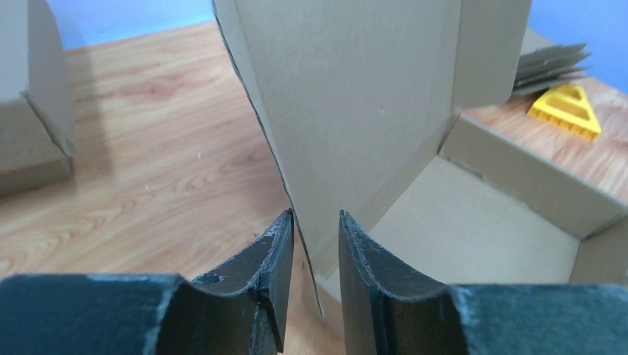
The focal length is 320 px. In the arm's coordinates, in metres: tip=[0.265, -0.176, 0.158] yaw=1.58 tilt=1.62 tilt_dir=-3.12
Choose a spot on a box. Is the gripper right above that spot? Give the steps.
Box: pixel (38, 138)
Spot straight below the gripper: (302, 323)
Error right in the picture ≈ -0.209 m
Error up in the picture ≈ 0.095 m
Picture right, in the arm's axes = (cos(yaw), sin(yaw)) = (cos(1.58), sin(1.58)) = (-0.009, 1.000)
Picture up, in the arm's axes = (-sin(yaw), cos(yaw)) = (-1.000, -0.009)
Move = error right × picture right + error up × picture up = -0.209 × (-0.009, 1.000) + 0.095 × (-1.000, -0.009) = (-0.093, -0.210) m
Target = tip + move = (0.265, -0.176) + (-0.093, -0.210) = (0.172, -0.386) m
Distance to move = √((-0.093)² + (-0.210)²) = 0.230 m
Lined up (within 0.02 m)? 0.230 ≥ 0.02, so no
